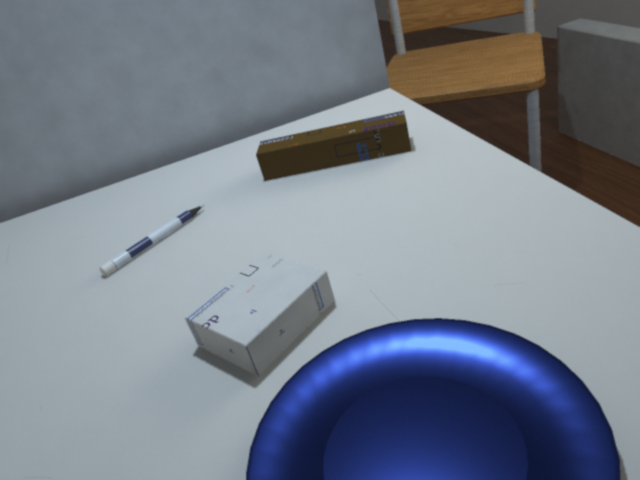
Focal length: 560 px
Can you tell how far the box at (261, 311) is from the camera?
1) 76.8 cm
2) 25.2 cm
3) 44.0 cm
3)

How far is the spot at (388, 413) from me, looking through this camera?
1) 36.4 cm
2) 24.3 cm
1)

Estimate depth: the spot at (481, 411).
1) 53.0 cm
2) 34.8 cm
2)

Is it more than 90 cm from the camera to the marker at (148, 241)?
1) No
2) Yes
1)

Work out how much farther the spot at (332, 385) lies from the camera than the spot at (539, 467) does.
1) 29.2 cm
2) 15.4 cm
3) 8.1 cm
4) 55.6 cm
3)

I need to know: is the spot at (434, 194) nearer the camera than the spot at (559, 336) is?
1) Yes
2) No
2)

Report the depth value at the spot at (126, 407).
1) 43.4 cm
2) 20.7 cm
1)

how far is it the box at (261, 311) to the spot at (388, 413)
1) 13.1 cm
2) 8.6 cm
1)

